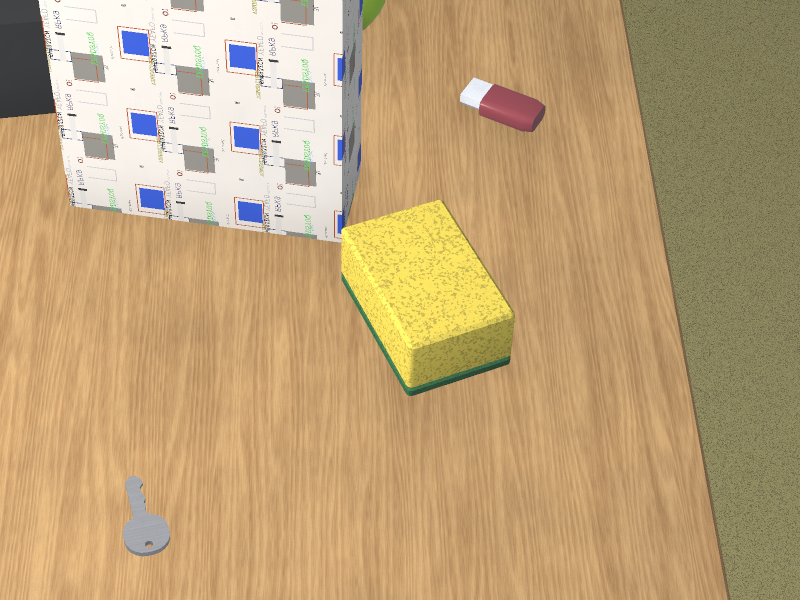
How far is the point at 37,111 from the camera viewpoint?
3.612 feet

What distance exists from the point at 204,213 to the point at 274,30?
146 millimetres

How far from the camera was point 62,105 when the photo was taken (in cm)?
99.3

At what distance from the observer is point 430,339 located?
36.92 inches

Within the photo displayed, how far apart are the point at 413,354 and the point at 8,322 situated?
22.5 centimetres

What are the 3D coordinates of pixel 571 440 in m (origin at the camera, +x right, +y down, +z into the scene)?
(0.088, 0.072, 0.947)

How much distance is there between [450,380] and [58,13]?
0.28 m

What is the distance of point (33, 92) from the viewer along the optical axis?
42.90 inches

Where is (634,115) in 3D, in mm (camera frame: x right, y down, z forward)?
(142, -112, 1116)

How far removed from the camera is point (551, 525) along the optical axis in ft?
2.99

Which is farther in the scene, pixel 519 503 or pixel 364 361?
pixel 364 361

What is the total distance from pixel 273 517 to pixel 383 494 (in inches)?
2.22

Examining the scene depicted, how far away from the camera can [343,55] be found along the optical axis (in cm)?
93.9

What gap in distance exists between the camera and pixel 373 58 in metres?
1.15

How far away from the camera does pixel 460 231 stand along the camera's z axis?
0.99 meters

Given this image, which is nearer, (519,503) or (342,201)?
(519,503)

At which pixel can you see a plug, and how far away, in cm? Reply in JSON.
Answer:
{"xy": [503, 105], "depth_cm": 110.0}
